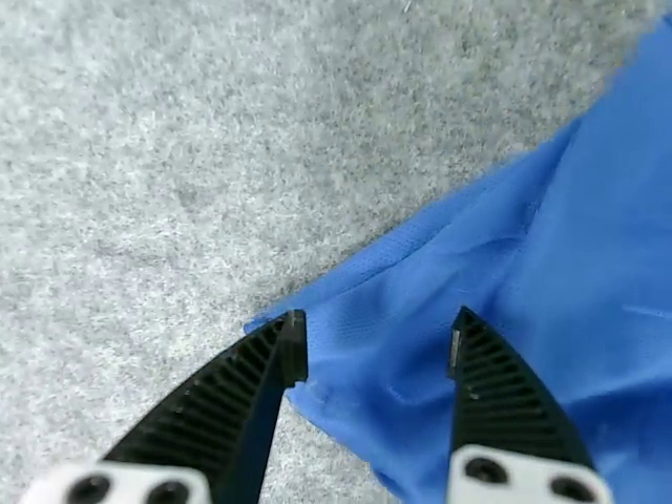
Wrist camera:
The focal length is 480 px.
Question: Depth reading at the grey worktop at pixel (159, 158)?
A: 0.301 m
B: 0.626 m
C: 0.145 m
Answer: C: 0.145 m

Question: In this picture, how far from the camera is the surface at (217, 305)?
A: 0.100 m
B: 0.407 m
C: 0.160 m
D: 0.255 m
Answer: C: 0.160 m

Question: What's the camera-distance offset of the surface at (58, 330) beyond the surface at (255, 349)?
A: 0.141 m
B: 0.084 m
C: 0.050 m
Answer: C: 0.050 m

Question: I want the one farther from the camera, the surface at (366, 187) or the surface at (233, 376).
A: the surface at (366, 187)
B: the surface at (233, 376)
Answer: A: the surface at (366, 187)

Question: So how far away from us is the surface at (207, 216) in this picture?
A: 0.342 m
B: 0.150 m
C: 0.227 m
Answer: B: 0.150 m

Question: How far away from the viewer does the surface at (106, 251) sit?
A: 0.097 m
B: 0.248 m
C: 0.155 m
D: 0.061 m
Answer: C: 0.155 m

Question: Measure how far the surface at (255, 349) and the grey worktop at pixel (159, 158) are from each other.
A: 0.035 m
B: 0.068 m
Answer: B: 0.068 m

